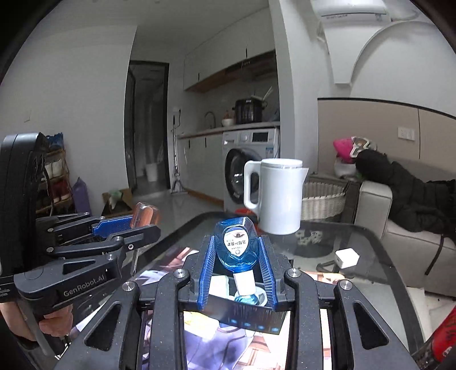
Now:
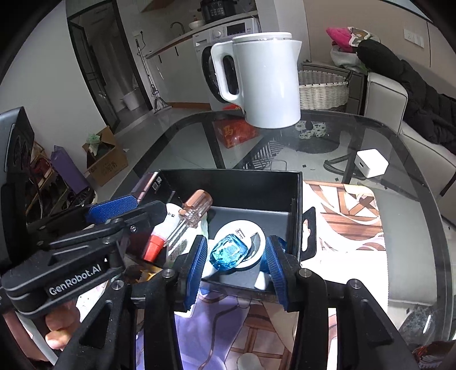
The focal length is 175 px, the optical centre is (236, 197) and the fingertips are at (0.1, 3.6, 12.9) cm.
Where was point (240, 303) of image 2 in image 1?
[246, 335]
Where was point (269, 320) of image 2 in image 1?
[266, 345]
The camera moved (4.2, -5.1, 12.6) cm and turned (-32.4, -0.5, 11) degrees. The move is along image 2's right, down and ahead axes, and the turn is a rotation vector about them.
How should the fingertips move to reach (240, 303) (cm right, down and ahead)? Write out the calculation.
Same point in image 1: (246, 335)
Lens distortion: too large to triangulate
Estimated depth ≈ 16.1 cm
Right of the camera ≈ 0.4 cm
Down from the camera ≈ 11.3 cm
From the fingertips = (right, down, depth) - fingertips = (0.4, 11.3, 16.1) - (0.1, 3.6, 12.9) = (0.3, 7.7, 3.2) cm
Is that point where the fingertips would close? no
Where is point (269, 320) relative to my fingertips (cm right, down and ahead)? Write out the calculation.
Same point in image 1: (266, 345)
Lens distortion: too large to triangulate
Estimated depth ≈ 14.3 cm
Right of the camera ≈ 3.4 cm
Down from the camera ≈ 12.5 cm
From the fingertips = (right, down, depth) - fingertips = (3.4, 12.5, 14.3) - (0.1, 3.6, 12.9) = (3.3, 8.9, 1.4) cm
Is that point where the fingertips would close? no
